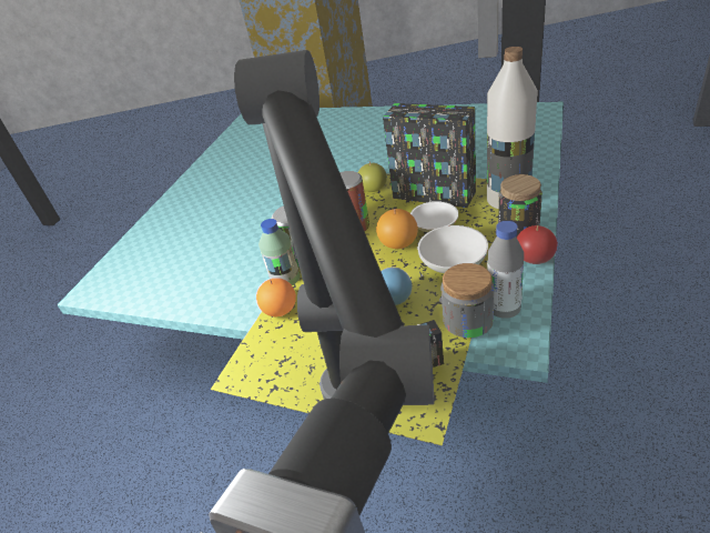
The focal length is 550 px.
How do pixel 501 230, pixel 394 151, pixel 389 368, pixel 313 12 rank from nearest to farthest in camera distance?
pixel 389 368
pixel 501 230
pixel 394 151
pixel 313 12

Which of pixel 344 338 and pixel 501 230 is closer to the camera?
pixel 344 338

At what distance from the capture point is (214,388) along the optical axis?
2.911ft

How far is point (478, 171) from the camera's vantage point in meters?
1.27

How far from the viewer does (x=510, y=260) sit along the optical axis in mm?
837

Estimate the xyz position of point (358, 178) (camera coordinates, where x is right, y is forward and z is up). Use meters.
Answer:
(0.008, 1.087, 0.175)

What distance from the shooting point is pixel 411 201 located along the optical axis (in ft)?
3.98

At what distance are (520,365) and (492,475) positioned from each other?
65.9 centimetres

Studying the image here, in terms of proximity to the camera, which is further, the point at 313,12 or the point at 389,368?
the point at 313,12

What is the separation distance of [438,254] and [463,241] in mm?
54

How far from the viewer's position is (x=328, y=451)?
34.8 centimetres

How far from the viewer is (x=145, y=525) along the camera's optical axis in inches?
55.08

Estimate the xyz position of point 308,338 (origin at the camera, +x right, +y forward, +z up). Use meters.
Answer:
(-0.079, 0.942, -0.123)

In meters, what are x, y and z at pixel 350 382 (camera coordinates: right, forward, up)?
(-0.004, 0.410, -0.087)

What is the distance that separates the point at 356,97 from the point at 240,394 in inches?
76.93

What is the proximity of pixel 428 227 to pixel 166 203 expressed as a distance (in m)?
0.68

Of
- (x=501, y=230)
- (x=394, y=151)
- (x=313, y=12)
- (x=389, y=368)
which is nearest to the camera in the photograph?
(x=389, y=368)

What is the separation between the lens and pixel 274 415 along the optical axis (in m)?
1.60

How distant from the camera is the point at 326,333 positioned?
2.370 feet

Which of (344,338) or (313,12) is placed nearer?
(344,338)

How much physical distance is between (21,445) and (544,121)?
178.5 cm

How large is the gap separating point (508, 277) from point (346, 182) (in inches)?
15.17

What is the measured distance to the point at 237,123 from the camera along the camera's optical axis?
169.3 cm
